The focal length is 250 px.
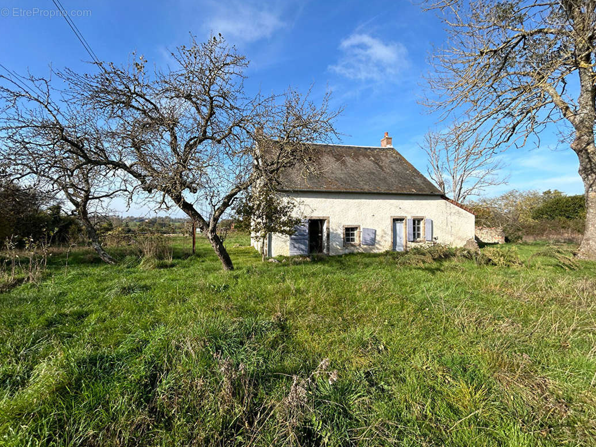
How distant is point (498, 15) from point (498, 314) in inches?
341

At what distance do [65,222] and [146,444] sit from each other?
46.8ft

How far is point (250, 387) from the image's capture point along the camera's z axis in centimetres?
232

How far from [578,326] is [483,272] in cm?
386

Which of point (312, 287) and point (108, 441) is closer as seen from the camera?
point (108, 441)

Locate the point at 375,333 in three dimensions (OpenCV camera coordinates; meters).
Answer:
(1.10, 1.56, 3.53)

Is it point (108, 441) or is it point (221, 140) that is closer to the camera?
point (108, 441)

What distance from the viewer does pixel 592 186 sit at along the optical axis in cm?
904

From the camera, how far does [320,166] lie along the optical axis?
28.0 feet

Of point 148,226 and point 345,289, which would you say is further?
point 148,226

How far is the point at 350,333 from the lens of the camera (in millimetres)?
3591

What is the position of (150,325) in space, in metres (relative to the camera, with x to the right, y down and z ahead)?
(-2.20, 1.51, 3.70)

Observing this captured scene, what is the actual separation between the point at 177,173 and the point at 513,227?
2382cm

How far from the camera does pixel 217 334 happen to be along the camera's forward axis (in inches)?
126

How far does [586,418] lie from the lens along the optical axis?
2096 mm

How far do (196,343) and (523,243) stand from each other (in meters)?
21.4

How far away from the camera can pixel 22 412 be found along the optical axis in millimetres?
1963

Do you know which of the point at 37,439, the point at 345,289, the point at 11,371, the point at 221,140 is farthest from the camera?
the point at 221,140

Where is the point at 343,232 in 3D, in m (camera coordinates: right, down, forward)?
(2.31, 0.43, 12.72)

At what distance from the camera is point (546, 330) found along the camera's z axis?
3.71 m

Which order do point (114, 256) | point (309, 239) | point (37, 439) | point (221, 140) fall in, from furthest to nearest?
point (309, 239) → point (114, 256) → point (221, 140) → point (37, 439)

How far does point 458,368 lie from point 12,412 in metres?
4.08

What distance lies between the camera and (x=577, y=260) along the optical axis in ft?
27.9
